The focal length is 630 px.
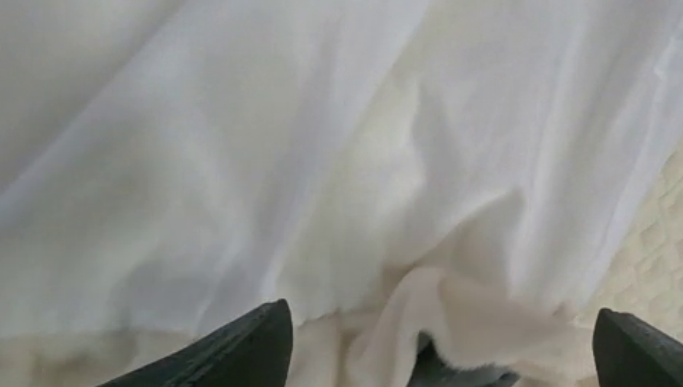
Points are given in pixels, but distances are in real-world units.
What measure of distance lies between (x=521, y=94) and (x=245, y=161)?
0.272 ft

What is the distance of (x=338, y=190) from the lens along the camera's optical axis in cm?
17.6

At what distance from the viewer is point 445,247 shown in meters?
0.18

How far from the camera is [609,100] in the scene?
19.4 cm

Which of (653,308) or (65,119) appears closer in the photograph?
(65,119)

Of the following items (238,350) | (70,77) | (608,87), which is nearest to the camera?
(238,350)

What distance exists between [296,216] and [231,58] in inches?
1.72

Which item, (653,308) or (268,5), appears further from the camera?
(653,308)

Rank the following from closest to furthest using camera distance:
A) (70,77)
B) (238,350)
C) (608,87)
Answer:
(238,350)
(70,77)
(608,87)

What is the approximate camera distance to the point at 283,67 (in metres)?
0.17

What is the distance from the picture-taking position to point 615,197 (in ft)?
0.62

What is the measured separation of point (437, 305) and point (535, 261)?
3.6cm

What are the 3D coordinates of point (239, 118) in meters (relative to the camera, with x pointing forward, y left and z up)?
(0.170, 0.025, 0.019)

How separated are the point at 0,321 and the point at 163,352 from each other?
0.123 ft

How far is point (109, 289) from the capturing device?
167 mm

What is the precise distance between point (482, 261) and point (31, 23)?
129 mm

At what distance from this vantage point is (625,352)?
11.5 centimetres

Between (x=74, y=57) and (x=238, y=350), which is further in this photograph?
(x=74, y=57)

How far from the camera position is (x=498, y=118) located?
0.18 metres

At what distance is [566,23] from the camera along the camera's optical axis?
0.19m

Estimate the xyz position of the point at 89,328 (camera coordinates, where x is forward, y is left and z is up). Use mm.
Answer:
(167, 62, -34)

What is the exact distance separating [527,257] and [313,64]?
8.3cm

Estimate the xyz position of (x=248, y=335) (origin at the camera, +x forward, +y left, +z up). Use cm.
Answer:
(12.4, 1.8, -2.8)
